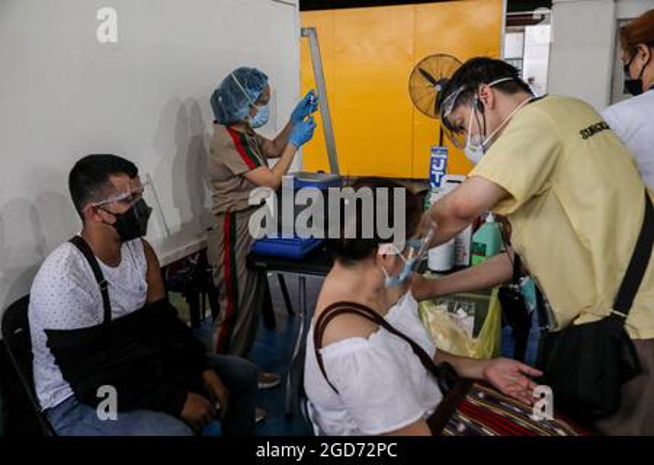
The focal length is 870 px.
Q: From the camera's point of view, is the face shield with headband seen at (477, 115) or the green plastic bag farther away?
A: green plastic bag
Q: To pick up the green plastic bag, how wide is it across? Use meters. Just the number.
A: 0.24
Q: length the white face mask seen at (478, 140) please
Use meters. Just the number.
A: 0.20
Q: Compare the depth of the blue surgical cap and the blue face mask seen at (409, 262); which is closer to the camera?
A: blue face mask
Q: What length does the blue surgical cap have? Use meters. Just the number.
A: 0.21
